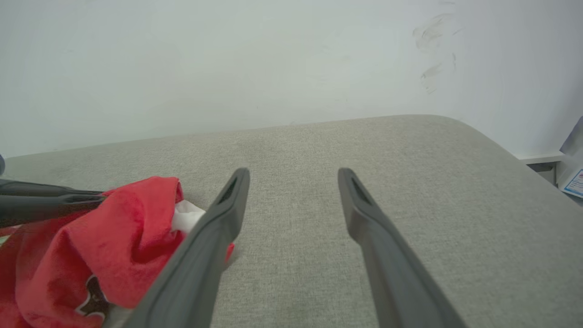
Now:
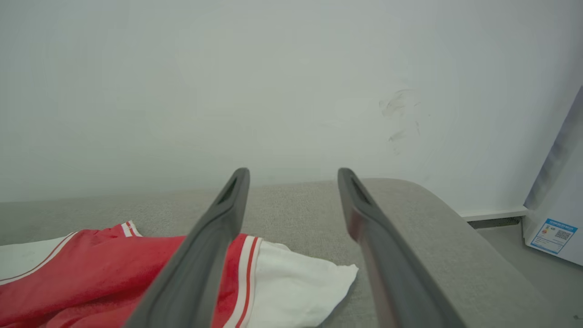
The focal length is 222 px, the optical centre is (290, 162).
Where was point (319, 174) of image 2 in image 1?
[343, 117]
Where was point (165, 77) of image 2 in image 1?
[175, 11]
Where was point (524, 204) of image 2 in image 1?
[561, 149]
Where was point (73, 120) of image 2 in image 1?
[86, 67]
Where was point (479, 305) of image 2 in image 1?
[536, 225]
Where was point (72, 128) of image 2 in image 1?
[86, 77]
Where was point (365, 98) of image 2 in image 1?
[398, 25]
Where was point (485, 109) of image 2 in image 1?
[533, 37]
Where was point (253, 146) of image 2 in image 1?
[272, 88]
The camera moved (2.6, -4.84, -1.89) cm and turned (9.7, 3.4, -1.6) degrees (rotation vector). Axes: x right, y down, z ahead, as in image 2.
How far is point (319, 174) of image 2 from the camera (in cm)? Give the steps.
In image 1: (343, 117)
Lens distortion: small
With the camera's turn undone = (343, 117) rotated by (-9.7, -3.4, 1.6) degrees = (329, 157)
Shift in y = 157 - 174 = -17 px
Pixels from centre = 157 - 162 = -5 px
Depth = (focal length × move down - pixels from centre × move ahead) / shift = (222 × (-4.84) - (-5) × (-1.89)) / (-17) = (-1074.48 - 9.45) / (-17) = -1083.93 / (-17) = 63.8 cm
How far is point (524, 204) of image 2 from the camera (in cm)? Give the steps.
In image 1: (561, 149)
Lens distortion: too large to triangulate
Estimated depth ≈ 73.7 cm
